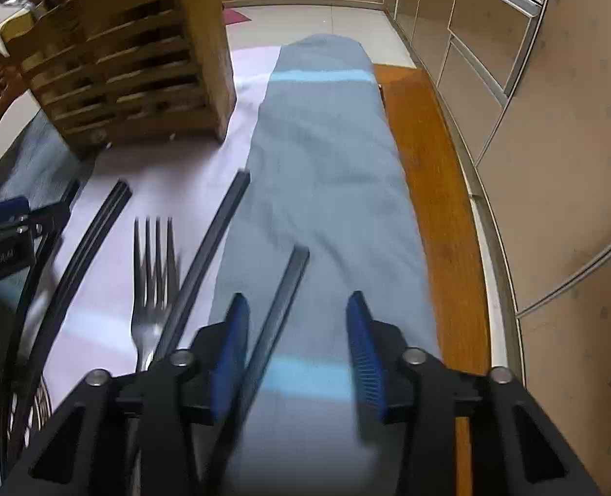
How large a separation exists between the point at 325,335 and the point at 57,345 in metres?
0.146

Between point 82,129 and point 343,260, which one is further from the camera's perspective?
point 82,129

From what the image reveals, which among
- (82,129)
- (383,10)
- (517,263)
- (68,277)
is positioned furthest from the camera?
(383,10)

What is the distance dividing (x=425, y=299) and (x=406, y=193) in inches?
2.35

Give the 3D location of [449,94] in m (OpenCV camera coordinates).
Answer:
(0.466, -0.484, 0.790)

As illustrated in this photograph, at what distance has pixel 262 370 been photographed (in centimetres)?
11.2

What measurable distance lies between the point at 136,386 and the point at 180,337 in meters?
0.055

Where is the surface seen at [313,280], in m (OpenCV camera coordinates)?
(0.004, 0.014, 0.131)

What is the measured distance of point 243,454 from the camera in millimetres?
94

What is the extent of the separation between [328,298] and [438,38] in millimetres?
1102

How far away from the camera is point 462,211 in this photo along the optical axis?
6.25 inches

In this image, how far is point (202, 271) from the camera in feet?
0.447

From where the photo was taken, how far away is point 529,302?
45.3cm

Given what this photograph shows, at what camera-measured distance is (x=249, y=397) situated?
0.349 feet

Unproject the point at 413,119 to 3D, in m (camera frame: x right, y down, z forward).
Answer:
(0.081, -0.094, 0.198)

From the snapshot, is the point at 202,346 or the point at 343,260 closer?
the point at 202,346

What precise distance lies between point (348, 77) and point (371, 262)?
0.154m

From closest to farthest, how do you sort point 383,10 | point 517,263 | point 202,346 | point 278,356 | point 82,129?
point 202,346 < point 278,356 < point 82,129 < point 517,263 < point 383,10

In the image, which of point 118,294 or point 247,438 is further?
point 118,294

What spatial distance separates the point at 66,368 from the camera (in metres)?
0.110

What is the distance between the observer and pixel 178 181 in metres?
0.170

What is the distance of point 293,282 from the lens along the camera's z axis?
0.131 m

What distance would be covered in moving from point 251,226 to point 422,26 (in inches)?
50.52
